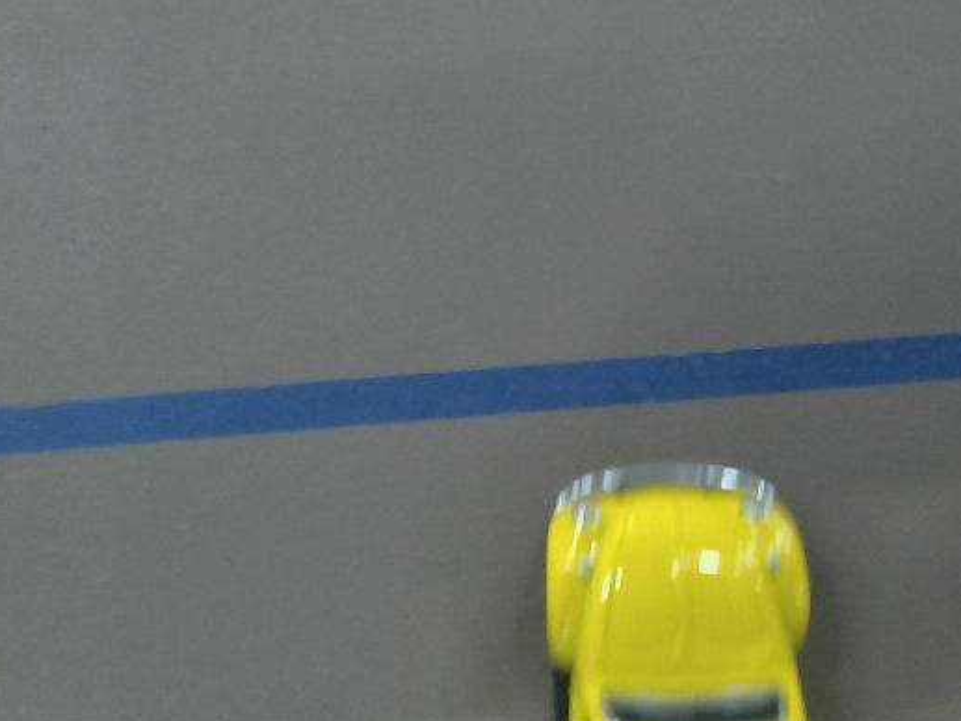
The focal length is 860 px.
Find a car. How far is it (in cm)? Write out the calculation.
Location: (677, 567)
Opposite edges: (547, 617), (809, 617)
Span in pixels = 809 - 547 = 262 px
Real span ≈ 4.8 cm
Distance = focal length × real span / span in pixels = 860 × 4.8 / 262 = 15.8 cm
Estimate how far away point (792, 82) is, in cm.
20.0
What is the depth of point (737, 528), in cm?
15.7
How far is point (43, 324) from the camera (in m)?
0.185
